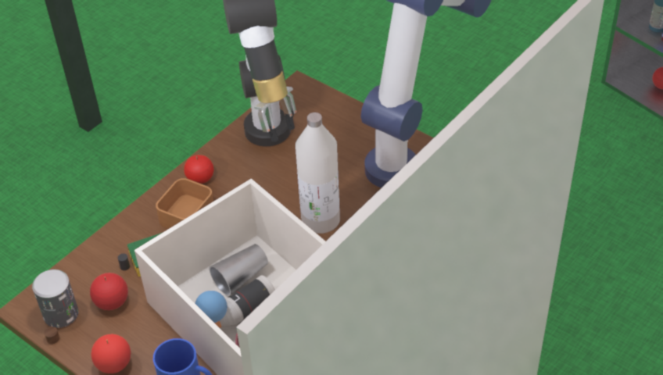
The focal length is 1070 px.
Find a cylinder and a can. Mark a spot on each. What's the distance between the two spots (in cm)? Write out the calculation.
Cylinder: pixel (123, 262), depth ≈ 233.9 cm
Can: pixel (55, 298), depth ≈ 218.5 cm
Difference in the image plane ≈ 12.6 cm
Depth difference = 233.9 - 218.5 = 15.4 cm
Total distance = √(difference in the image plane² + depth difference²) = √(12.6² + 15.4²) = 19.9 cm
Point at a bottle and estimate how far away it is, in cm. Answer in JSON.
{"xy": [246, 301], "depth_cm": 221.8}
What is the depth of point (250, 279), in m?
2.326
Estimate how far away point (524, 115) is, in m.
1.993
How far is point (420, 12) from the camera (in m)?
2.240
